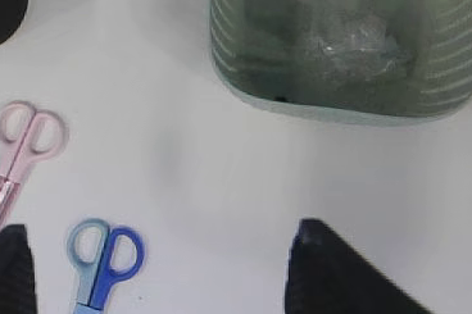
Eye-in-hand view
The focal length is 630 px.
Tell me how far the end effector's fingertips are from the scissors @ x=99, y=276.

0.320 m.

